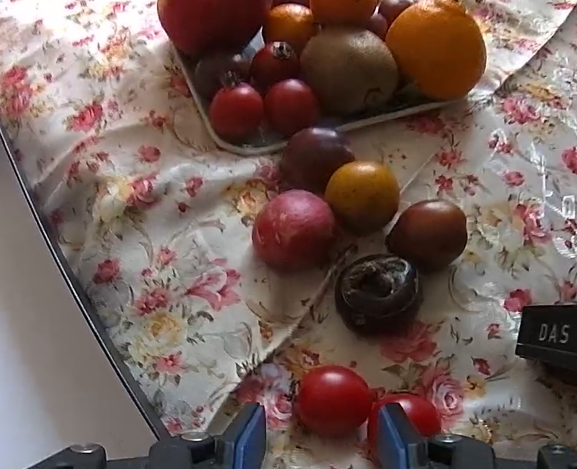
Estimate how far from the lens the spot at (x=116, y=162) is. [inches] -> 11.1 inches
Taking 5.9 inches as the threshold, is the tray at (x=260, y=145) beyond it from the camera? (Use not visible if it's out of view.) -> yep
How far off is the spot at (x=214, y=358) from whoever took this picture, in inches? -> 9.2 inches
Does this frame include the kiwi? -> yep
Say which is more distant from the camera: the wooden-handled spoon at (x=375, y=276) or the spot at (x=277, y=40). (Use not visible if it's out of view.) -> not visible
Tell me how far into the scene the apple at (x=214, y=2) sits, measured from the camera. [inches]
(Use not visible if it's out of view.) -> 11.2 inches
